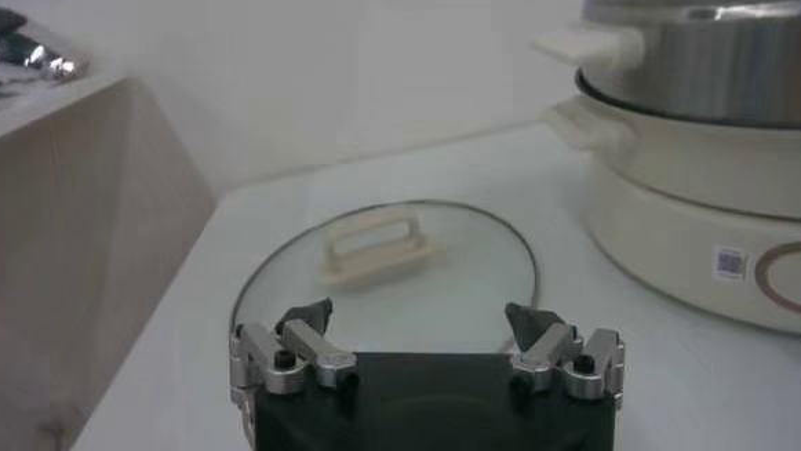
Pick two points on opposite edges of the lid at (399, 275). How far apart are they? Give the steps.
Actual size ≈ 28.3 cm
Opposite edges: (254, 273), (538, 277)
Size in pixels = √((538 − 254)² + (277 − 273)²) = 284 px
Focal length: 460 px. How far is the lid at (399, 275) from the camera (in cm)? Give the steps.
Distance from the camera = focal length × actual size / size in pixels = 460 × 28.3 / 284 = 45.8 cm
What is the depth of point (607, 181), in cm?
35.9
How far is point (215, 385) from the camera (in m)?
0.355
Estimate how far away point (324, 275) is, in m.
0.403
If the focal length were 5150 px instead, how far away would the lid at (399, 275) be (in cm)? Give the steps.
Distance from the camera = focal length × actual size / size in pixels = 5150 × 28.3 / 284 = 513.2 cm
